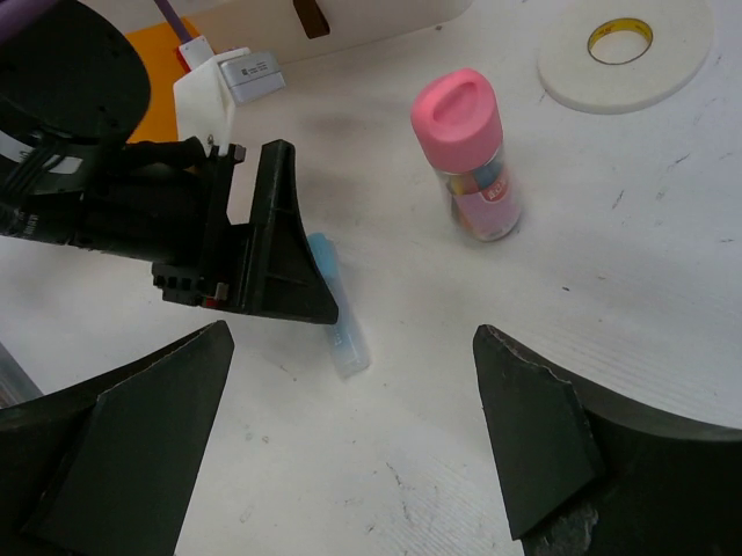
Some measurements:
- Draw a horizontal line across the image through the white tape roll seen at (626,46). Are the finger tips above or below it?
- Below
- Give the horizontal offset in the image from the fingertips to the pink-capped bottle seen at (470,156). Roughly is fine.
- 2 inches to the right
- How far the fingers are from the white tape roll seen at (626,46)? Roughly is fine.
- Approx. 12 inches
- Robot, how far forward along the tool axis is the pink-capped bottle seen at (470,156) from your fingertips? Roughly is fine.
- Approx. 4 inches
